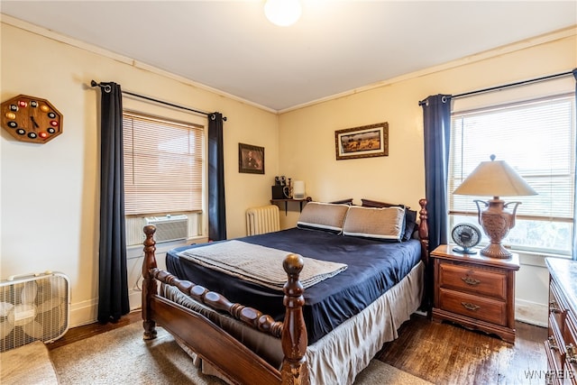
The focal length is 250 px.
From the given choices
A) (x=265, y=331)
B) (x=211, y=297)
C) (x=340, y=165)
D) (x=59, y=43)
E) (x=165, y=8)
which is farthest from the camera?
(x=340, y=165)

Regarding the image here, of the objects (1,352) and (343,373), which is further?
(1,352)

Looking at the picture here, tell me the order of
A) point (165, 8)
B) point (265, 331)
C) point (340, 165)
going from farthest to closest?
point (340, 165) → point (165, 8) → point (265, 331)

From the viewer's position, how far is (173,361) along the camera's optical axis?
178 cm

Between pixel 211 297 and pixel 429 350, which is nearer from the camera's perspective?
pixel 211 297

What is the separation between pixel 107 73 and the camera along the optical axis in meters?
2.41

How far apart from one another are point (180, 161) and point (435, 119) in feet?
9.42

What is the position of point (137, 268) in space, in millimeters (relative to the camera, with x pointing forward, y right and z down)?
(2660, -1588, 796)

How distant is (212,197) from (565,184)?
11.3 ft

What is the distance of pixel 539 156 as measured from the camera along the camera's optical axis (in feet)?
7.34

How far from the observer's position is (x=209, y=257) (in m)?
1.81

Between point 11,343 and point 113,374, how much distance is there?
2.71ft

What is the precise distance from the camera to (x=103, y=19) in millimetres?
1949

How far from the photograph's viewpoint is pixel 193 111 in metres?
3.06

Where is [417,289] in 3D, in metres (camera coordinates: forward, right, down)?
(2.37, 1.21, 0.91)

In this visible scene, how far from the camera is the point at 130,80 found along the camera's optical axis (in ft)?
8.38

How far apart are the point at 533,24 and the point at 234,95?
10.1 ft

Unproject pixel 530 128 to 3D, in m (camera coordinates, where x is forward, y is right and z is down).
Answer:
(2.28, 2.18, -0.58)

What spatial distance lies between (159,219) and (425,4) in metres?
3.07

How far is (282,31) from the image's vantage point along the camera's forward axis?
6.83ft

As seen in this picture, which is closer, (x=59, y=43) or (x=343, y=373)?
(x=343, y=373)

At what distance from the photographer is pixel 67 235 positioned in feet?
7.23

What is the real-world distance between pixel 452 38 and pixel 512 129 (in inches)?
40.0
